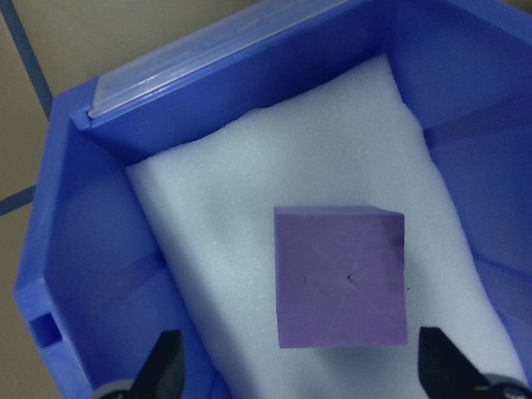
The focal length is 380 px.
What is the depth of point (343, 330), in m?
0.17
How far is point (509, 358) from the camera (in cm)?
23.0
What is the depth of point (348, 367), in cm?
23.1
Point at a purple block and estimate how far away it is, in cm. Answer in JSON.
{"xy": [342, 275], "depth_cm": 16.8}
